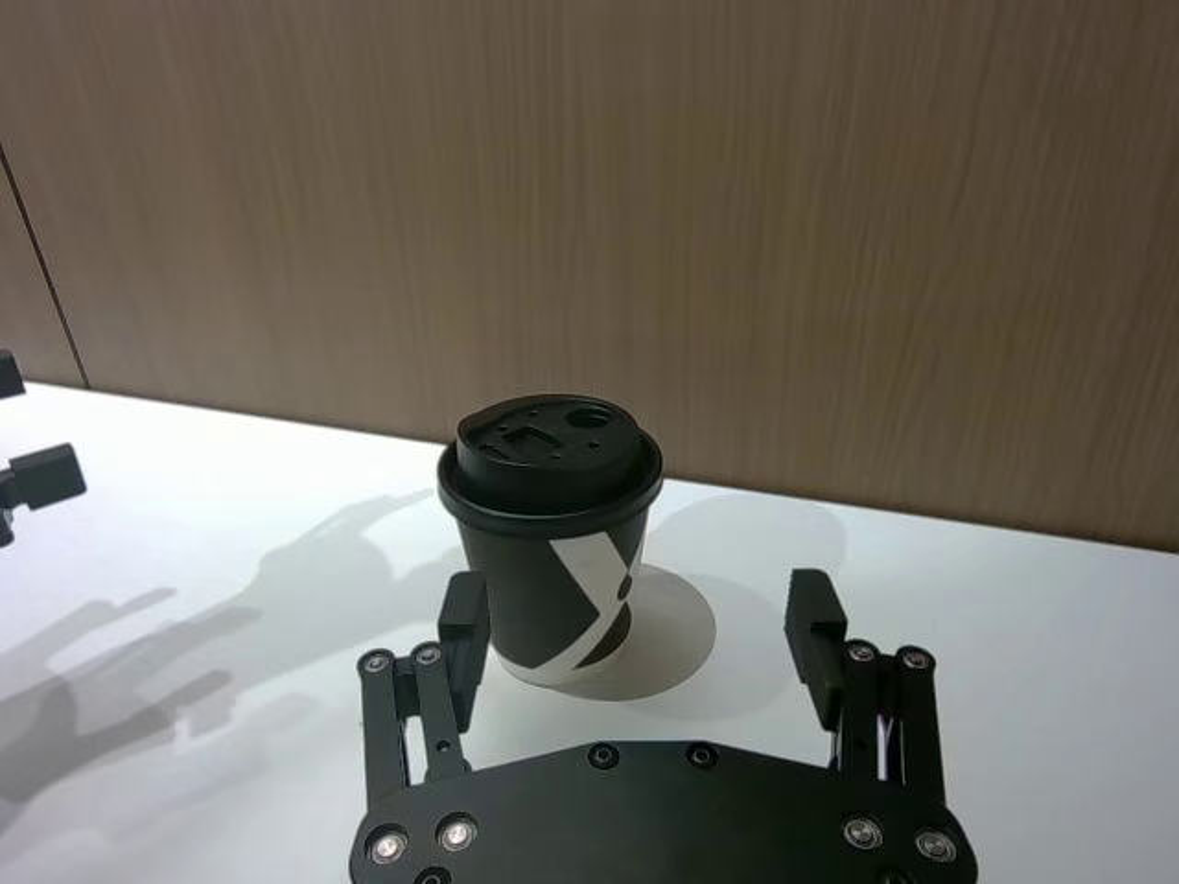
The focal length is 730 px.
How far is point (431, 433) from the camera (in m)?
0.507
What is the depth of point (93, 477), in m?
0.468
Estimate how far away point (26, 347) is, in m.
0.597
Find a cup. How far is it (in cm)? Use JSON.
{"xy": [548, 553], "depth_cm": 26.4}
